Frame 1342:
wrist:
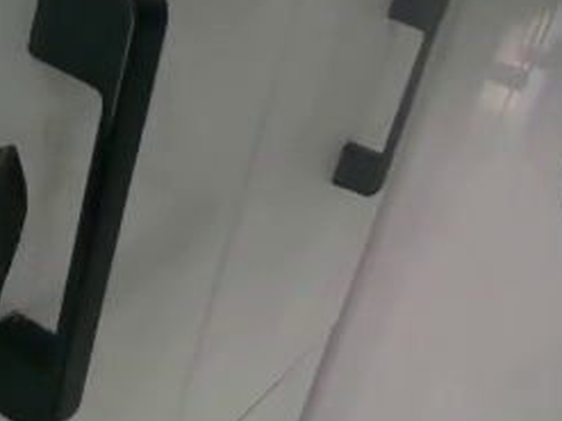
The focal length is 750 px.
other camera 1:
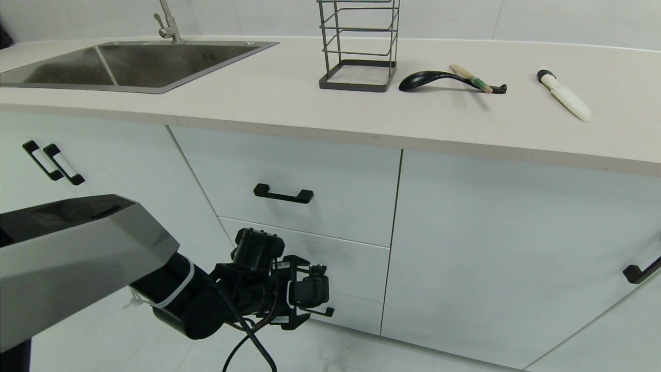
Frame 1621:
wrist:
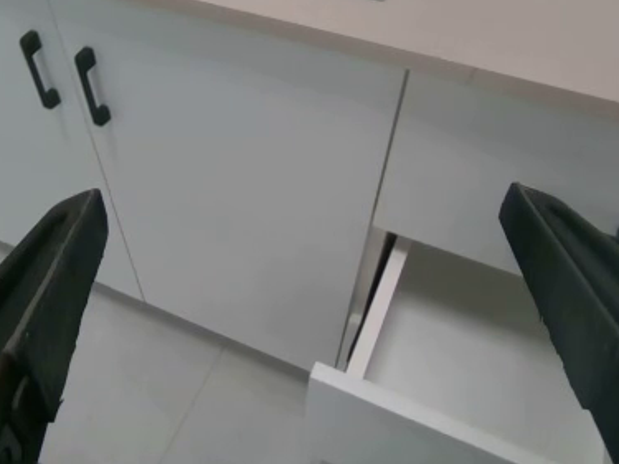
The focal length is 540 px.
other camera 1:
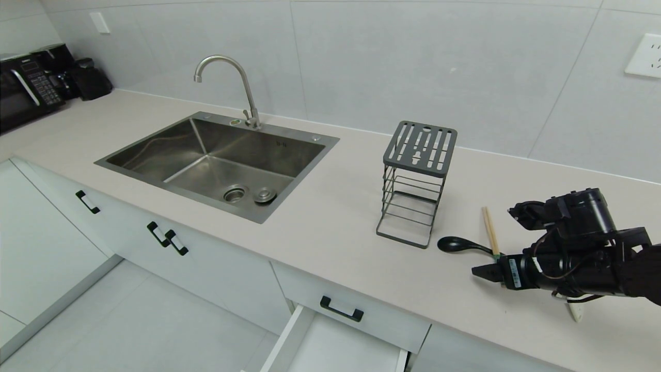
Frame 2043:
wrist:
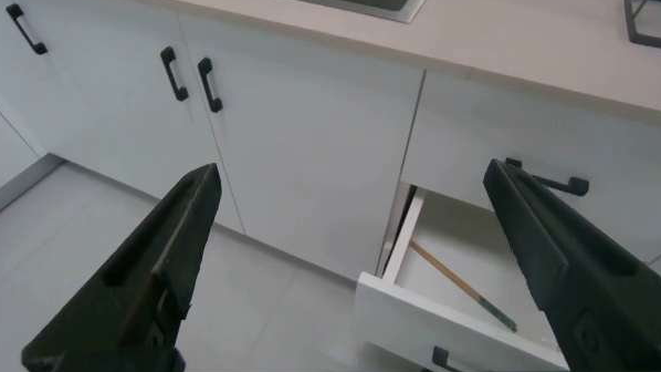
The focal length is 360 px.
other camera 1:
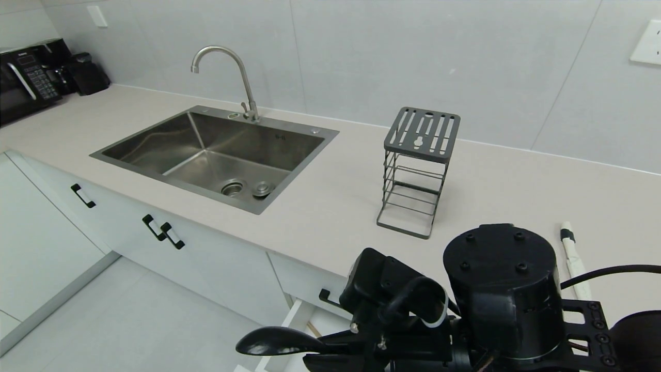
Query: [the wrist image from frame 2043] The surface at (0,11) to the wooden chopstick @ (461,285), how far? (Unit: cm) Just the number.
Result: 101.9
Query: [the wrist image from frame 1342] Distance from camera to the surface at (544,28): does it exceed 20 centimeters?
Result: Yep
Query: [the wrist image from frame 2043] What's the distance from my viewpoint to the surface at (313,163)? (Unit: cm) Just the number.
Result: 61.9
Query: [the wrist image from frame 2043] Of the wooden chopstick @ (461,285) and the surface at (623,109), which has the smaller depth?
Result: surface at (623,109)
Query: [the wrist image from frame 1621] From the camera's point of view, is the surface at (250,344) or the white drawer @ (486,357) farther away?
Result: surface at (250,344)
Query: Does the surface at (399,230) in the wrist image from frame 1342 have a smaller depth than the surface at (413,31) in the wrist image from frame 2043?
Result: Nope
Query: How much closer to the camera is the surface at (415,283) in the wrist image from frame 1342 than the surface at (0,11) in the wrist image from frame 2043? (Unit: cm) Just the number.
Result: 17.3
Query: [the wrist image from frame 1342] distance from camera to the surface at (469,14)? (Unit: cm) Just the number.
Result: 47.2
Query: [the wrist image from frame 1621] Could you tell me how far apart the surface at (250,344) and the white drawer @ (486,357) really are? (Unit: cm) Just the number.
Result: 37.5
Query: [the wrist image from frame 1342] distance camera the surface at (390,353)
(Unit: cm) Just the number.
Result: 54.1
